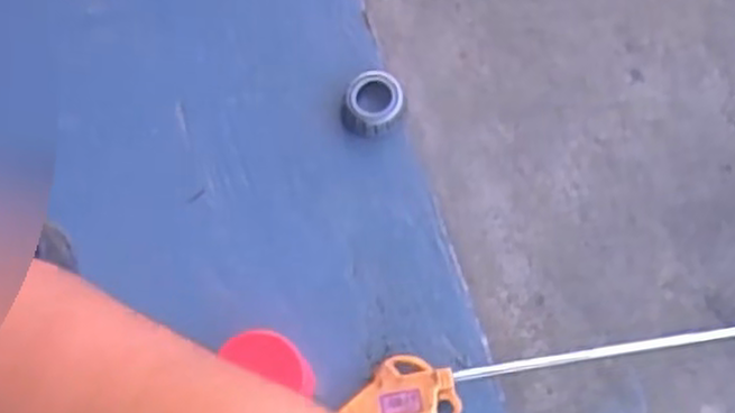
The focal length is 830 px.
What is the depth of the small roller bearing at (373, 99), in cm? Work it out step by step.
Endpoints: (369, 70), (369, 138)
Physical size ≈ 5.6 cm
Size in pixels = 138 - 70 = 68 px
Distance = focal length × physical size / size in pixels = 830 × 5.6 / 68 = 68.4 cm
